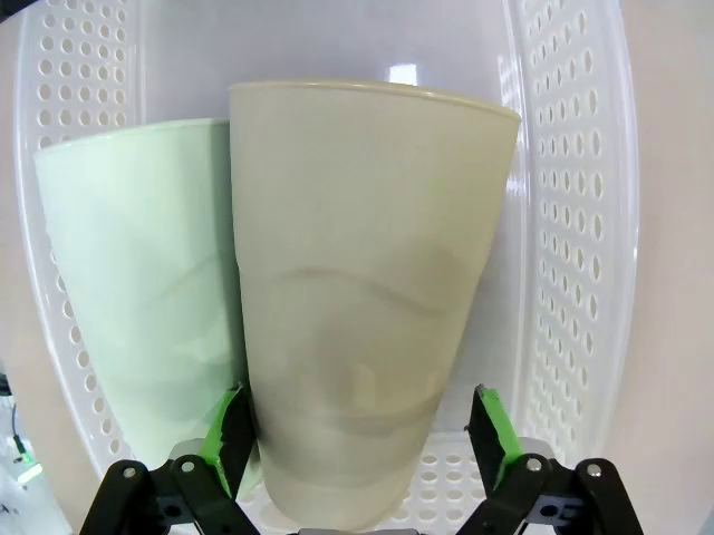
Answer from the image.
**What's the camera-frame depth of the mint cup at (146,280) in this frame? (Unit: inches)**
approx. 4.2 inches

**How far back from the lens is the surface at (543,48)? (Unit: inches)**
approx. 4.9 inches

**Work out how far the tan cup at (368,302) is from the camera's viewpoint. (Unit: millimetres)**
approx. 94 millimetres

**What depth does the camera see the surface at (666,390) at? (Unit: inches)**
approx. 6.7 inches

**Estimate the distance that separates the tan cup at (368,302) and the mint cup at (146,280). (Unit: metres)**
approx. 0.065 metres

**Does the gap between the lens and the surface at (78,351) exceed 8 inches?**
no

